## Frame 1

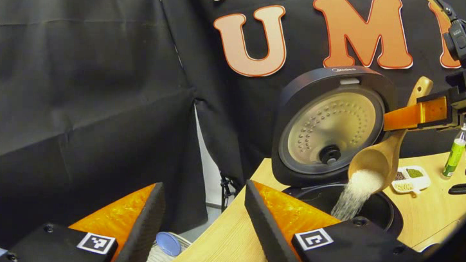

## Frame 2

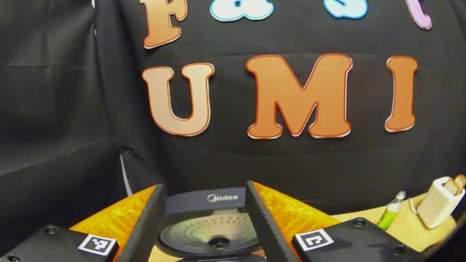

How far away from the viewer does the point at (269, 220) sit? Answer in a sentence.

The point at (269, 220) appears at a camera distance of 10.3 cm.

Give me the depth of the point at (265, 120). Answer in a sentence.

The distance from the camera to the point at (265, 120) is 71.2 cm.

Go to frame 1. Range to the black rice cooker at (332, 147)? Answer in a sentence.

The black rice cooker at (332, 147) sits 37.3 cm from the camera.

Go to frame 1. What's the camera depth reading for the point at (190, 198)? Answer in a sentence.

The depth of the point at (190, 198) is 116.5 cm.

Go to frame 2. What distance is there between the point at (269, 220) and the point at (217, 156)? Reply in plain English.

Straight-line distance, the point at (269, 220) to the point at (217, 156): 71.4 cm.

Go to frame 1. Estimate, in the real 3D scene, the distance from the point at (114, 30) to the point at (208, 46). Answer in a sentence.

Going straight from the point at (114, 30) to the point at (208, 46) covers 47.2 cm.

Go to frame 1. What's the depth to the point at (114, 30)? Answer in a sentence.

The depth at the point at (114, 30) is 60.0 cm.

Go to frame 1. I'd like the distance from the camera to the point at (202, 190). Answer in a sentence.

The point at (202, 190) is at a depth of 127.0 cm.

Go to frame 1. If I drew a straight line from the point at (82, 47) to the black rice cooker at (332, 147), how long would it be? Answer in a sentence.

The vector from the point at (82, 47) to the black rice cooker at (332, 147) has a length of 77.4 cm.

